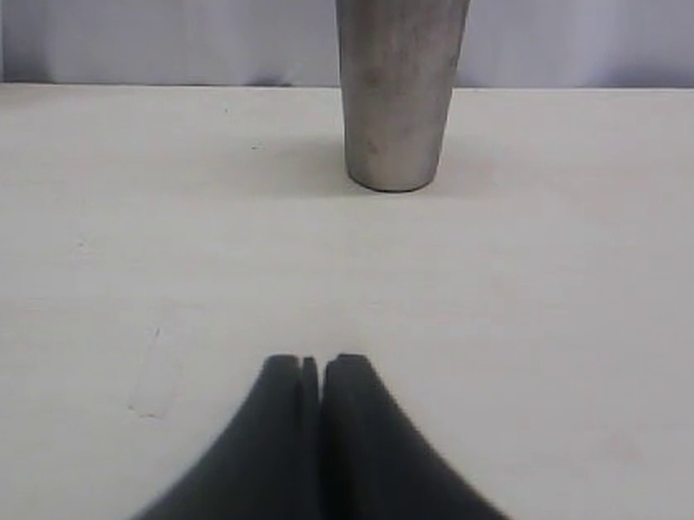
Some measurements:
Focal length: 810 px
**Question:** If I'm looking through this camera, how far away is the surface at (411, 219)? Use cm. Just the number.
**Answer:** 50.4

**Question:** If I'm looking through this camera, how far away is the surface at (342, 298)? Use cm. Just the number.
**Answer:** 43.6

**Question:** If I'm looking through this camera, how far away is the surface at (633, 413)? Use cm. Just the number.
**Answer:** 37.2

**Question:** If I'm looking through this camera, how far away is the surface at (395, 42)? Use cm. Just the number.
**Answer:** 46.3

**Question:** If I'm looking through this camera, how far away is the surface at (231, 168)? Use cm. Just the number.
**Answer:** 55.5

